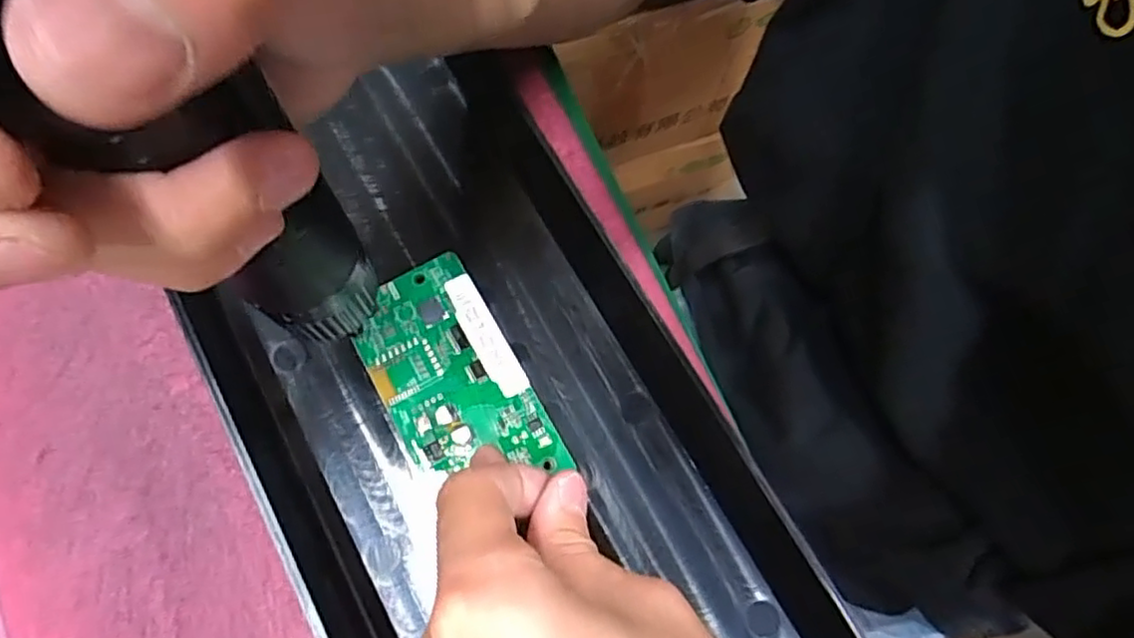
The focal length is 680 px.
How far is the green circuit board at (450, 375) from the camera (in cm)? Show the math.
Edge pixels: (435, 257), (555, 472)
Real span ≈ 8.8 cm
Apparent span = sqrt((555 - 435)^2 + (472 - 257)^2) = 246 px
Depth = focal length * real span / apparent span = 680 * 8.8 / 246 = 24.3 cm
